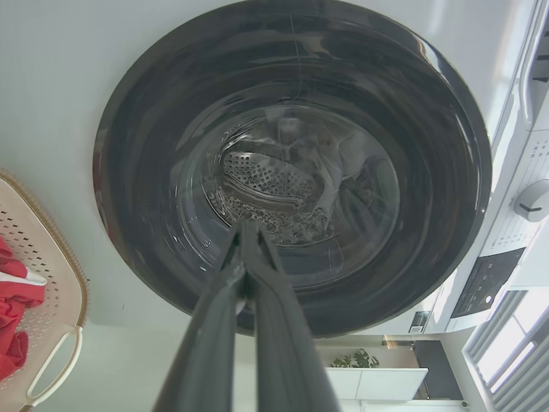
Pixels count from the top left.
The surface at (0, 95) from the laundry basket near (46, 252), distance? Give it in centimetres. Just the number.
21
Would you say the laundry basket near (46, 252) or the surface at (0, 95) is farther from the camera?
laundry basket near (46, 252)
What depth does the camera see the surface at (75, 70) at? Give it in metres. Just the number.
0.29
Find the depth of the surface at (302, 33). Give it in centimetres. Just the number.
26
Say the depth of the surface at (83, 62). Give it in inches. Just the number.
11
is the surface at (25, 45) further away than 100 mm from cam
Yes.
